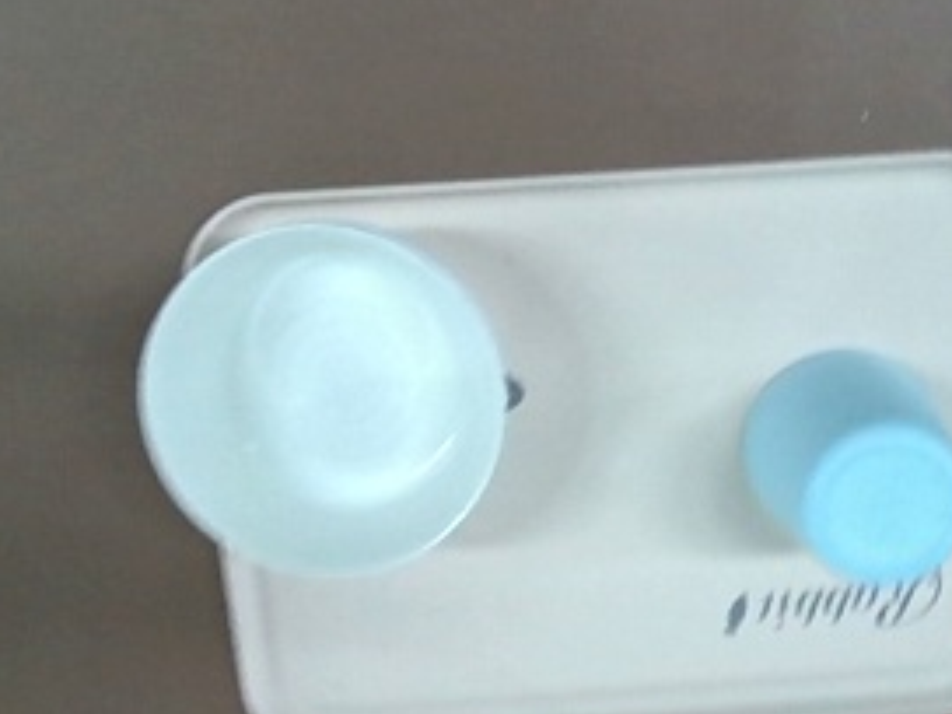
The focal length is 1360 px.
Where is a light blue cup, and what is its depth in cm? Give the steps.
Pixel: (859, 467)
Endpoints: (775, 516), (941, 424)
Span in the image = √((941 − 775)² + (516 − 424)²) = 190 px
Real span ≈ 6.3 cm
Distance = focal length × real span ÷ span in the image = 1360 × 6.3 ÷ 190 = 45.1 cm
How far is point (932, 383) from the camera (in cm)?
51.2
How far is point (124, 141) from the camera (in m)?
0.474
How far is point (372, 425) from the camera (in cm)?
48.8
